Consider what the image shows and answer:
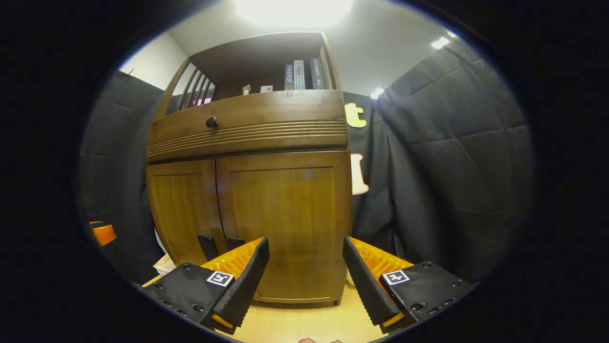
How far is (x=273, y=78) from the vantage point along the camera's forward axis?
638mm

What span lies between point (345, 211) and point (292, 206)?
0.337 ft

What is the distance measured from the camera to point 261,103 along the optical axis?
0.289m

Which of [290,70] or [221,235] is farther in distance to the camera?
[290,70]

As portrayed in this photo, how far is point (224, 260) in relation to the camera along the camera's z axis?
8.8 cm

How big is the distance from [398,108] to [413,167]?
479 millimetres

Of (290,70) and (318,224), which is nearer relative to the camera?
(318,224)

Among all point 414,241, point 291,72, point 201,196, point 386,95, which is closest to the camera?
point 201,196

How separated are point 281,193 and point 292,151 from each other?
9.3cm

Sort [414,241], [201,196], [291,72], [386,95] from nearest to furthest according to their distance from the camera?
[201,196]
[291,72]
[414,241]
[386,95]

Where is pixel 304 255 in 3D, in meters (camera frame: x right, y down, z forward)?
(-0.003, 0.197, 0.291)

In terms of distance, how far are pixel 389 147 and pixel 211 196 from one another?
3.685 ft

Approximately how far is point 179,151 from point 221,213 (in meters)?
0.207

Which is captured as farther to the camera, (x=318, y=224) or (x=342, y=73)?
(x=342, y=73)

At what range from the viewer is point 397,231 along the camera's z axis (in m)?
0.876

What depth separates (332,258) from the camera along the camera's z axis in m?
0.290

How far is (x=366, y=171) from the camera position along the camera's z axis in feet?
3.347

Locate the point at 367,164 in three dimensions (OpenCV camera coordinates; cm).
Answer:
(43.8, -8.8, 102.7)

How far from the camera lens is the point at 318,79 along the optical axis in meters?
0.410

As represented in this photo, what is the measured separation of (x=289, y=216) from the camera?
0.288 m

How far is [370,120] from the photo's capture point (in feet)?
3.548

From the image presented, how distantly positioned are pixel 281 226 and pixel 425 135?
2.950ft

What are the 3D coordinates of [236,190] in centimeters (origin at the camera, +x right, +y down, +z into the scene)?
(-14.1, 3.4, 28.8)
